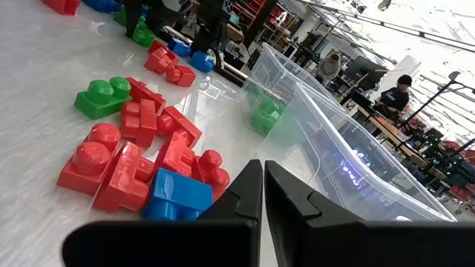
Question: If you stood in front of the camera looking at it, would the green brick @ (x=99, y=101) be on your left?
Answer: No

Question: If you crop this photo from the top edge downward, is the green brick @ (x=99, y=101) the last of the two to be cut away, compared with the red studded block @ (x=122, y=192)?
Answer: No

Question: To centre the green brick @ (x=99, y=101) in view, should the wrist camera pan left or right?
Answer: Left

